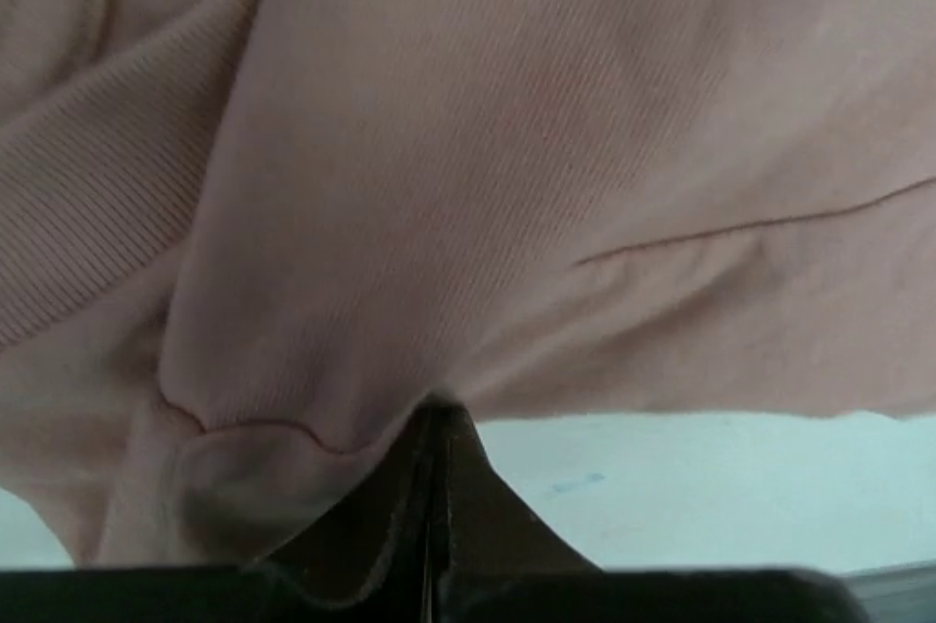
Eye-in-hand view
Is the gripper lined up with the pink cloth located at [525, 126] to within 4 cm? No.
